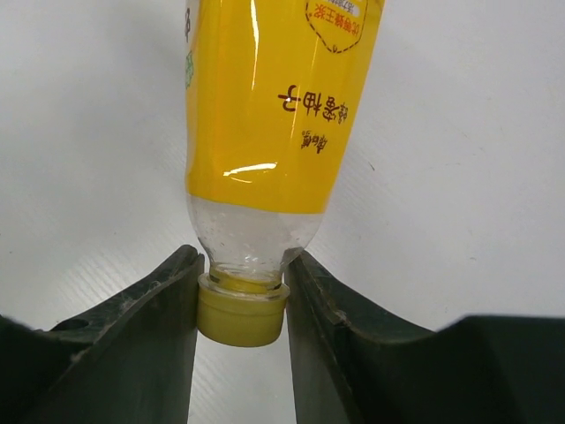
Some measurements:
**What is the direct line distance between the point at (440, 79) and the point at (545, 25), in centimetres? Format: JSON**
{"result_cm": 12.2}

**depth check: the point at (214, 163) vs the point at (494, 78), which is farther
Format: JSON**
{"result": "point at (494, 78)"}

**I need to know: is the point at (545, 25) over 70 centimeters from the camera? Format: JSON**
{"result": false}

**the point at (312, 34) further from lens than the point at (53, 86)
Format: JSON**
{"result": false}

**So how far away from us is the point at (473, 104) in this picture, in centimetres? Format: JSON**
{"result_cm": 35.7}

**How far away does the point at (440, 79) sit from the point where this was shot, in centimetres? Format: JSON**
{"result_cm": 36.1}

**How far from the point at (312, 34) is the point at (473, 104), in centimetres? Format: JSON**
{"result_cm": 29.6}

